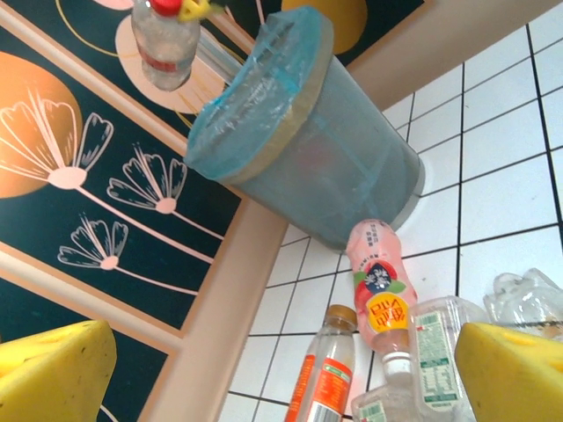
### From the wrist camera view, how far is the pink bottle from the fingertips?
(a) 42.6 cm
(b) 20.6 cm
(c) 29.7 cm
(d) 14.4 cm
c

